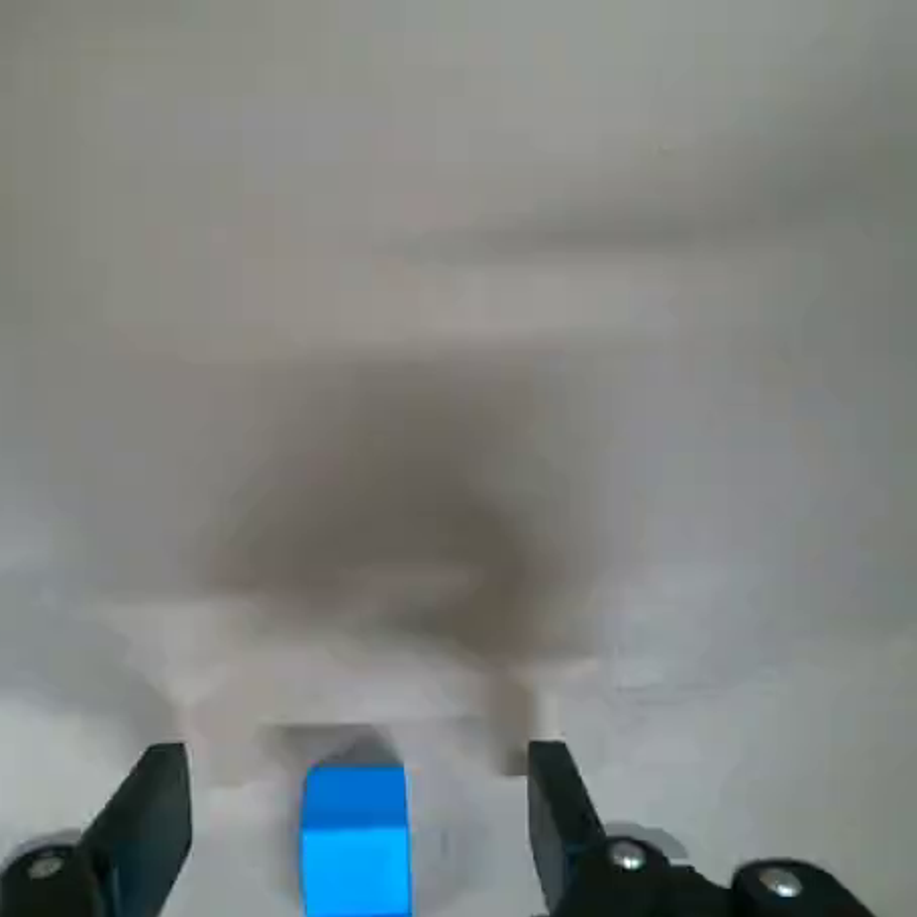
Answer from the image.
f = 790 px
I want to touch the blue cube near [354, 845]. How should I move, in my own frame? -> The three-part move needed to put the fingertips on the blue cube near [354, 845] is 0.1 cm to the left, 0.7 cm down and 1.8 cm back.
